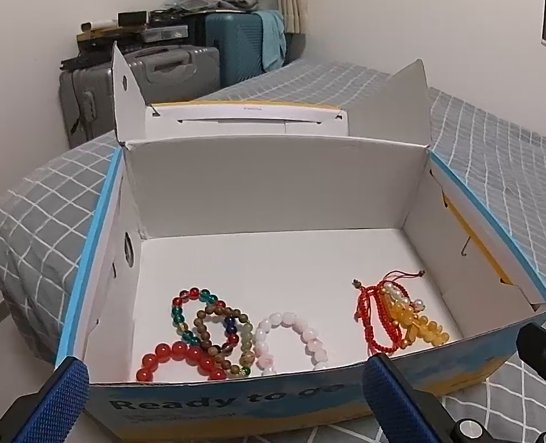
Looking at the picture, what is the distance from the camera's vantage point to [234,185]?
1.133 ft

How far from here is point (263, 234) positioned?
38.8 centimetres

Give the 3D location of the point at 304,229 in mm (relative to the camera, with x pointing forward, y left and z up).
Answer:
(399, -37, -9)

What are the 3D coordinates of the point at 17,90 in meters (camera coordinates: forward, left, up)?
(0.681, 0.661, 0.387)

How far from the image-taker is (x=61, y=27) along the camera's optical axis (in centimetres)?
71.8

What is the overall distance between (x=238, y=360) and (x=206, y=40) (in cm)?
106.7

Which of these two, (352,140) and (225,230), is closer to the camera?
(352,140)

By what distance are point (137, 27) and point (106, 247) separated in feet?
3.027

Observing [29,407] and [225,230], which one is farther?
[225,230]

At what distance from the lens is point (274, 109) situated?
0.555 meters

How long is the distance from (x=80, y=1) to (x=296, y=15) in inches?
31.17

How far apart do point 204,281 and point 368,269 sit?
0.176 meters

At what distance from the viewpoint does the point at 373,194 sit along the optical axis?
388 millimetres

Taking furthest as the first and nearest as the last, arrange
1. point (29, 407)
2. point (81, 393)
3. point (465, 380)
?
point (465, 380)
point (81, 393)
point (29, 407)

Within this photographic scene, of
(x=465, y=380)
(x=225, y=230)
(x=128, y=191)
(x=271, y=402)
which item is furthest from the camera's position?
(x=225, y=230)

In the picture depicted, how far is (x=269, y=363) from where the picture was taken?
260 millimetres

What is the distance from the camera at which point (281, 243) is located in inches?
14.88

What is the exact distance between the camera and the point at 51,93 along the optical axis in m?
0.780

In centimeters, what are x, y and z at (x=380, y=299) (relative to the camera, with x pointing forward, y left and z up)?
(32.4, -10.9, -7.4)

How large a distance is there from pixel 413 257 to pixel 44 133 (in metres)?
0.974

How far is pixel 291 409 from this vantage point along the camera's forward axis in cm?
17.7

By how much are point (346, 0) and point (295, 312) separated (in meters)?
1.342
